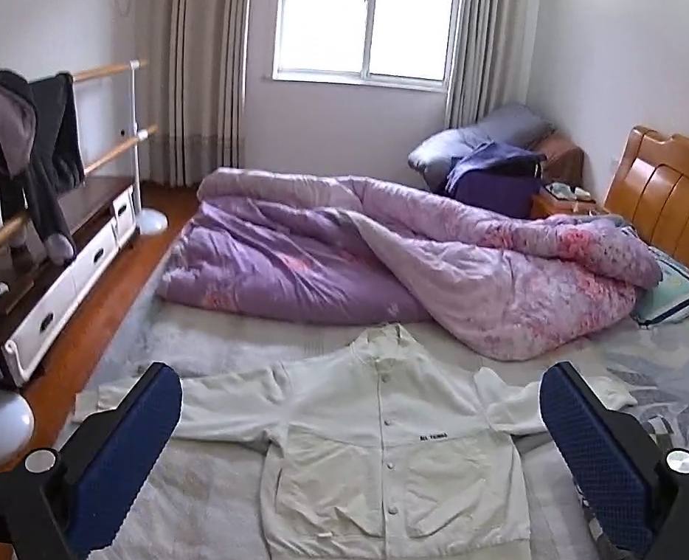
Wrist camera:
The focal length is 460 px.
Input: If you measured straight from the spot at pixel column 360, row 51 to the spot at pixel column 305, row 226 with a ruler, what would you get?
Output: 7.3 feet
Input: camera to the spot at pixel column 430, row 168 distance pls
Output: 9.1 feet
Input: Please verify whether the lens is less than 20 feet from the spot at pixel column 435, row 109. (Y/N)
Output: Y
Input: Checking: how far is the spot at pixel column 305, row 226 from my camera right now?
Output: 5.0 feet
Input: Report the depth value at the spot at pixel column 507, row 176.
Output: 8.0 feet
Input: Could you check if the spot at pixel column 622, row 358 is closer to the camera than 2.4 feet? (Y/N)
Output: N
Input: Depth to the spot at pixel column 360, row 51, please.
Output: 10.2 feet
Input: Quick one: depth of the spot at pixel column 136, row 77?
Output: 9.4 feet
